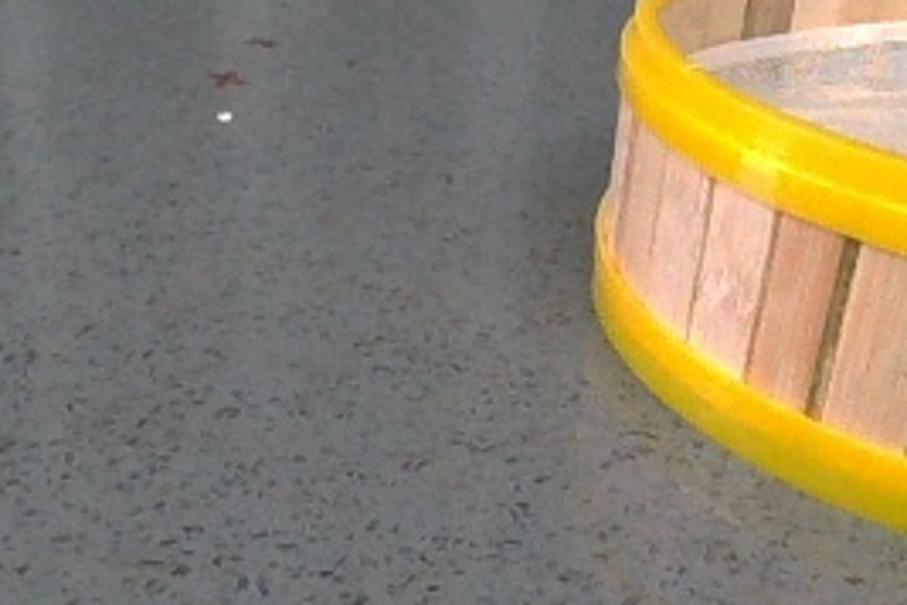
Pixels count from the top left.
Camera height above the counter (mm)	140
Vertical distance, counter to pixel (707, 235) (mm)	41
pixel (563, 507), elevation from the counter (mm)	0
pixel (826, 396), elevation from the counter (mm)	21
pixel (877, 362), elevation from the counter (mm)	31
